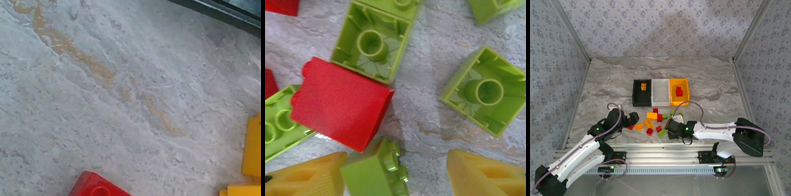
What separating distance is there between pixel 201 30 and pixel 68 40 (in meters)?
0.086

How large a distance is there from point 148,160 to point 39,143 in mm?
59

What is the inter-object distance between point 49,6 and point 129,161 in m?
0.092

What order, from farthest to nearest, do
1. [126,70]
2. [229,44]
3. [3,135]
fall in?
[229,44], [126,70], [3,135]

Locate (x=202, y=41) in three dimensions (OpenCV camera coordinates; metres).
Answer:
(0.047, -0.037, 0.210)

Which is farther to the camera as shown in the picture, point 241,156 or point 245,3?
point 241,156

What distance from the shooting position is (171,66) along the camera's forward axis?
0.651 feet

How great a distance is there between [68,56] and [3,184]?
70 mm

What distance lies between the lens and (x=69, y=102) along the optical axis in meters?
0.174

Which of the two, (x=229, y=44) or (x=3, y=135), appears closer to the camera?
(x=3, y=135)

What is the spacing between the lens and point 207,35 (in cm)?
21.2

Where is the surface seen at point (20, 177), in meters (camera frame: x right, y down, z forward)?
(-0.052, 0.038, 0.161)

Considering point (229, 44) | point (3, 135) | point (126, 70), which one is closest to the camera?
point (3, 135)

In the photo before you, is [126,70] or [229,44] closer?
[126,70]

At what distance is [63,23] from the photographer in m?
0.180

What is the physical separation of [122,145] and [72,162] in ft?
0.093

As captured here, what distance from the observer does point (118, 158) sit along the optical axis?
17.8 cm

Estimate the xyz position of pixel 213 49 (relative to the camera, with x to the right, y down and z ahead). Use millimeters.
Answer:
(55, -32, 212)

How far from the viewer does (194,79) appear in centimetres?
20.3

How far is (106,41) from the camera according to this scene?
7.36 inches

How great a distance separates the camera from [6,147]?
0.527 feet

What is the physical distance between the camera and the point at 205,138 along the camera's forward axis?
0.653ft

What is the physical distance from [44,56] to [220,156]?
0.389 feet
